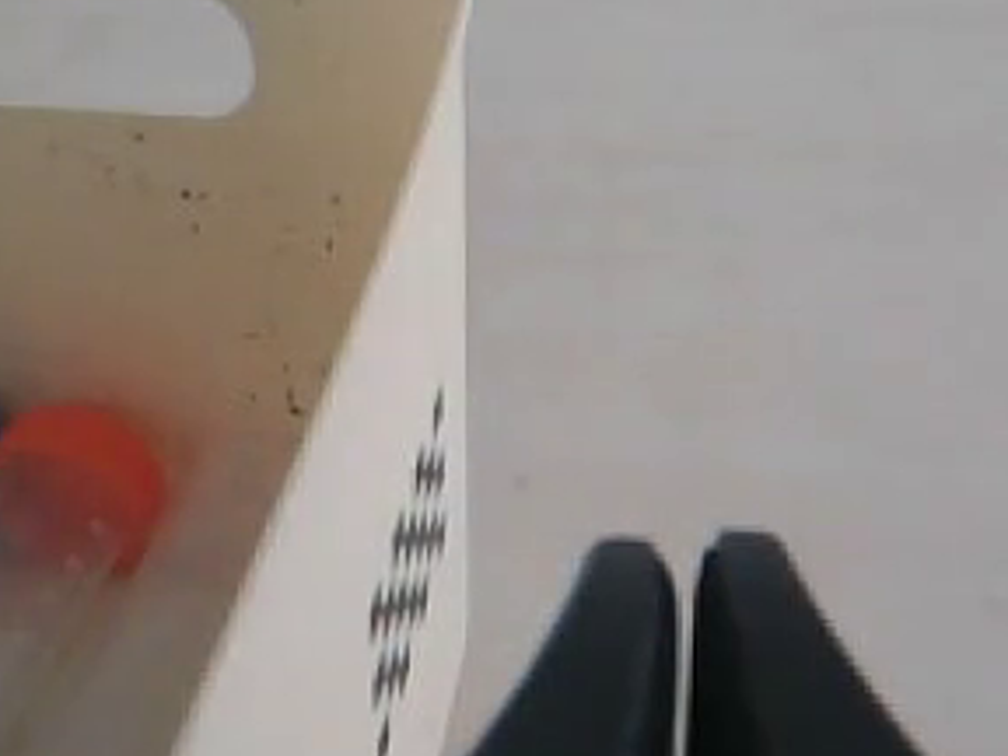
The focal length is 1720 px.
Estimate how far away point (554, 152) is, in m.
0.479
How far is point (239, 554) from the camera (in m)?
0.338
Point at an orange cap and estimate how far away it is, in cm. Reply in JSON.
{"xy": [68, 481], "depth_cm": 33.6}
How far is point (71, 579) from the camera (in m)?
0.334
